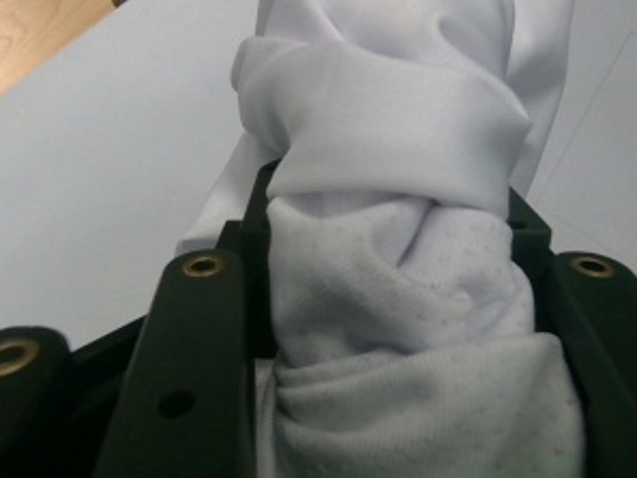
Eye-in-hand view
Input: how far between the point at [309, 228] and the cloth at [402, 294]
Output: 0.7 inches
Input: Distance of the table at [48, 230] from the lens?
[A] 10.0 inches
[B] 6.6 inches
Output: [A] 10.0 inches
Input: How much distance separates the camera from the cloth at [402, 294]?
[A] 2.6 inches
[B] 0.7 inches
[C] 1.4 inches
Output: [A] 2.6 inches
Input: Checking: how far is the point at [157, 159] from my camera right now?
[A] 10.8 inches
[B] 18.6 inches
Output: [A] 10.8 inches
